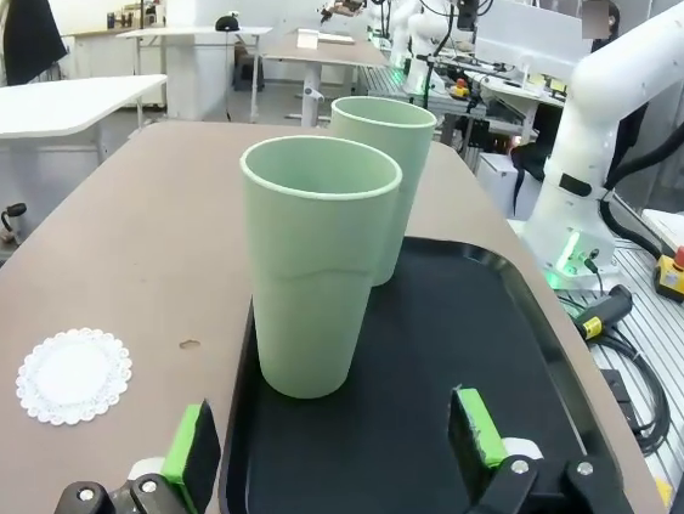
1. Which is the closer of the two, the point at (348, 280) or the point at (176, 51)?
point at (348, 280)
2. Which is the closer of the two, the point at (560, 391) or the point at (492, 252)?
point at (560, 391)
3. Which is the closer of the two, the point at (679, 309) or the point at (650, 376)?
point at (650, 376)
